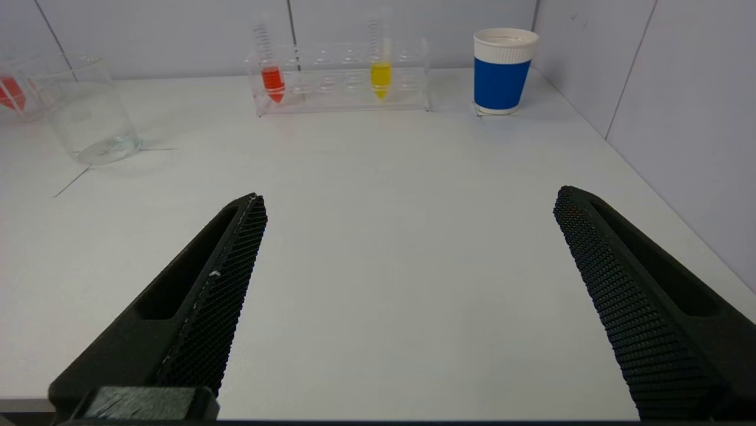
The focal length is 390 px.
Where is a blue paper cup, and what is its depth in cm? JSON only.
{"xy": [505, 45], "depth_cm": 44.0}
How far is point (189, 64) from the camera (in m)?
0.665
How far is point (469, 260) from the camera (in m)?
0.298
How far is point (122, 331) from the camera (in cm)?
7.3
